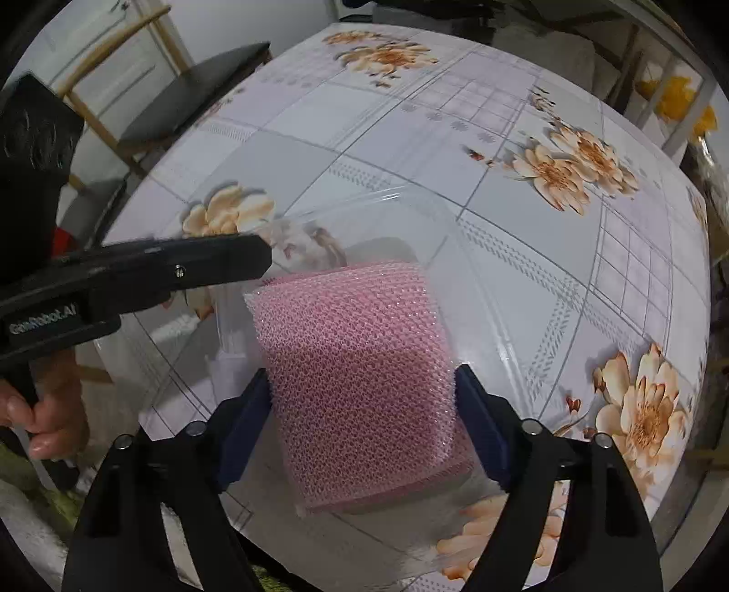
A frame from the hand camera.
For this image, is the spot at pixel (x=290, y=453) less than 7 centimetres away from the camera?
no

Tell me the distance between the spot at pixel (x=260, y=222) and the spot at pixel (x=499, y=454). (in centimeters) Roughly is fine. Answer in a sentence.
Measured point to point, the spot at pixel (x=260, y=222) and the spot at pixel (x=499, y=454) are 19 centimetres apart.

Tell me the distance between the camera and the spot at pixel (x=284, y=329). (in centimeters) Roughly is fine. Answer in a sentence.
The spot at pixel (x=284, y=329) appears at a camera distance of 11 centimetres.

What's the range from the camera to the spot at pixel (x=422, y=123) (centimeters)? Roughly is fine. Answer in a sentence.
In this image, the depth of the spot at pixel (x=422, y=123) is roughly 20 centimetres.

Could you tell me how far apart the spot at pixel (x=501, y=353) and the spot at pixel (x=422, y=123) really are (centimeters)? Roughly is fine. Answer in a sentence.
Taking depth into account, the spot at pixel (x=501, y=353) and the spot at pixel (x=422, y=123) are 19 centimetres apart.

Depth to the spot at pixel (x=223, y=332), please. (in centimeters) Roughly is fine. Answer in a sentence.
The spot at pixel (x=223, y=332) appears at a camera distance of 16 centimetres.

How far do you reckon the spot at pixel (x=290, y=453) is from the spot at pixel (x=284, y=329) (centimeters)? Roughly is fine. Answer in a sentence.
The direct distance between the spot at pixel (x=290, y=453) and the spot at pixel (x=284, y=329) works out to 5 centimetres.

